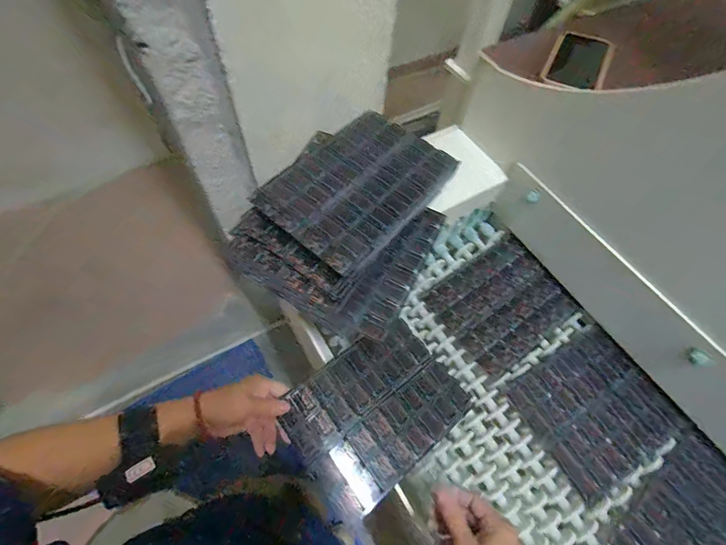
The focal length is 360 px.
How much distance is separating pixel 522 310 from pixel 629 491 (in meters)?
0.27

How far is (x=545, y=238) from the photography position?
2.067 feet

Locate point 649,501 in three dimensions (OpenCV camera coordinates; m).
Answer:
(0.376, 0.300, 0.468)

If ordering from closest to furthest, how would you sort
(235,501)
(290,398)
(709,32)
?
(235,501)
(290,398)
(709,32)

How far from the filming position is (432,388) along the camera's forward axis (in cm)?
51.8

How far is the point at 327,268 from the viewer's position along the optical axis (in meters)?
0.45

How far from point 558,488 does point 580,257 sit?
0.35 m

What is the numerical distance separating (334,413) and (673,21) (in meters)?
0.87

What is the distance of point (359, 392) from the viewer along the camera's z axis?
0.49 m

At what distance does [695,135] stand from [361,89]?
1.929 ft

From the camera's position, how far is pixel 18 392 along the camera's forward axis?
3.952ft

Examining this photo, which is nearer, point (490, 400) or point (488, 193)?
point (490, 400)

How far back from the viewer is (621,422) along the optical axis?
51.1 cm

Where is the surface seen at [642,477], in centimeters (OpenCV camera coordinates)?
(37.9, 27.8, 48.2)

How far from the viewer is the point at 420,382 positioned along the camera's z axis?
0.52m

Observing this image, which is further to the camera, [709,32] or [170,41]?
[709,32]

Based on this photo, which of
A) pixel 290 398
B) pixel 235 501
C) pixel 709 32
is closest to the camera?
pixel 235 501

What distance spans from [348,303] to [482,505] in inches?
10.47

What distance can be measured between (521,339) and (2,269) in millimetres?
1411

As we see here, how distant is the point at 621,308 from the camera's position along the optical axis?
562mm

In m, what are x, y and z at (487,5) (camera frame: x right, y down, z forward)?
(0.192, -0.413, 0.551)

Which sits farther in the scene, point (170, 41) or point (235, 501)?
point (170, 41)

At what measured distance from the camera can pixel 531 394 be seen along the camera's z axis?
1.739 feet
